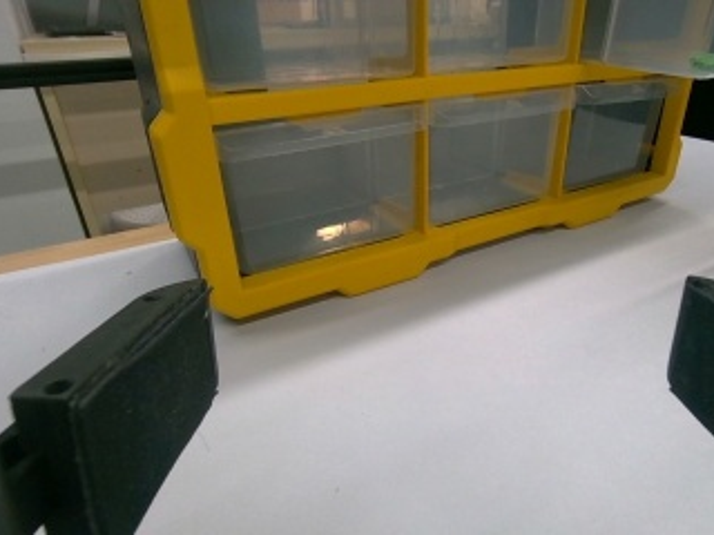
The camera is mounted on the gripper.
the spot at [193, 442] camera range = 20.0 cm
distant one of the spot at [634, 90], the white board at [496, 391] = the spot at [634, 90]
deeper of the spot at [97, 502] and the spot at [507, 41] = the spot at [507, 41]
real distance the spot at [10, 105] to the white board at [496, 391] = 120.6 cm
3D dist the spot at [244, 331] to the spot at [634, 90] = 31.7 cm
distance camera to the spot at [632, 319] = 25.7 cm
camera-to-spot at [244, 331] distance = 26.8 cm
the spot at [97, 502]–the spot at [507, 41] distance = 30.9 cm
